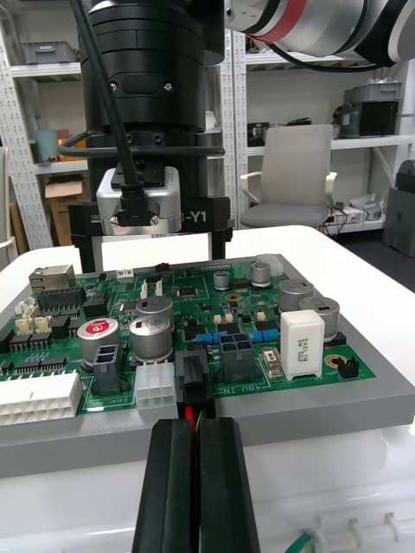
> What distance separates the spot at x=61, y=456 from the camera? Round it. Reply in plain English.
The distance from the camera to the spot at x=61, y=456 is 12 cm.
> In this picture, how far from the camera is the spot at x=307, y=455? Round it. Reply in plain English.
The distance between the lens and the spot at x=307, y=455 is 13 cm.
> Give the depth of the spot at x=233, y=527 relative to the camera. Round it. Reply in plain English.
Seen from the camera, the spot at x=233, y=527 lies at a depth of 7 cm.
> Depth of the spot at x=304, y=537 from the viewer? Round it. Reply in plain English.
The depth of the spot at x=304, y=537 is 14 cm.
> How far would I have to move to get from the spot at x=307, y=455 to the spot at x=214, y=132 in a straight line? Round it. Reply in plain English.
The direct distance between the spot at x=307, y=455 and the spot at x=214, y=132 works out to 255 cm.
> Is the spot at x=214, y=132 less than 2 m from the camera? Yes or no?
no
